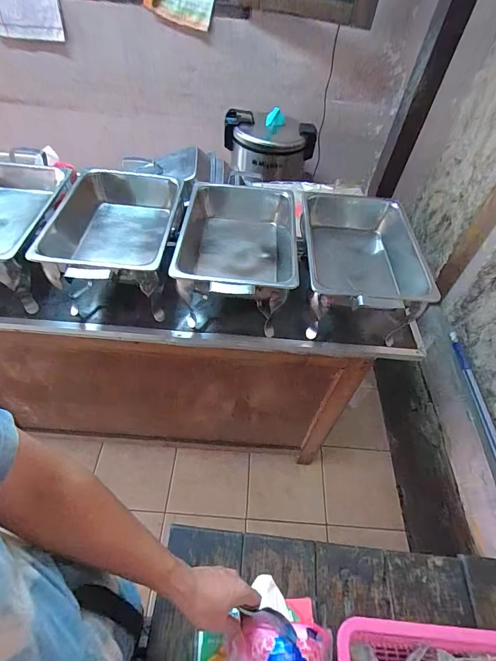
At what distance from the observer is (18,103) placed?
1912 mm

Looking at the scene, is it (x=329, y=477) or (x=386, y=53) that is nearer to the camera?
(x=329, y=477)

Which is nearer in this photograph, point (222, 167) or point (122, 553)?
point (122, 553)

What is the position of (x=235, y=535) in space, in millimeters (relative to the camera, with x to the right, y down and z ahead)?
(-24, 382, 663)

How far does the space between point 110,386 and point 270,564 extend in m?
0.657

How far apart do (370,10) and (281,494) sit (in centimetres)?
193.9

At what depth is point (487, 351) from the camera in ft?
4.938

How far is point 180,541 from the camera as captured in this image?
64.7cm

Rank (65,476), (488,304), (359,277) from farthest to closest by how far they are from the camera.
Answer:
1. (488,304)
2. (359,277)
3. (65,476)

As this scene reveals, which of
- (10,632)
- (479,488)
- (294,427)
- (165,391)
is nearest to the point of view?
(10,632)

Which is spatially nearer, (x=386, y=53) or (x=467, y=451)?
(x=467, y=451)

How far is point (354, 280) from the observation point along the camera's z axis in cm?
89.9

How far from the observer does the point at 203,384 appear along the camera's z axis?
3.313 ft

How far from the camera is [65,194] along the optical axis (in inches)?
35.19

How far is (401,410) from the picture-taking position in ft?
5.664

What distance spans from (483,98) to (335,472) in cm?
177.4

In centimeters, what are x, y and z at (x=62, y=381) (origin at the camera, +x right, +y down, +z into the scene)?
(-54.2, 14.9, 103.4)

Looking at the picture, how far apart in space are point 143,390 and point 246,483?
1.877ft

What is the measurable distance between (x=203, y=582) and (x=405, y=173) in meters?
2.216

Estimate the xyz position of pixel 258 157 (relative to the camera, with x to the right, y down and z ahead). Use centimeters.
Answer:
(4.7, -79.5, 163.0)

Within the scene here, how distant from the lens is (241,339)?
2.741 feet

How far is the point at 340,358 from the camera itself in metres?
0.856

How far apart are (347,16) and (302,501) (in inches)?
76.05
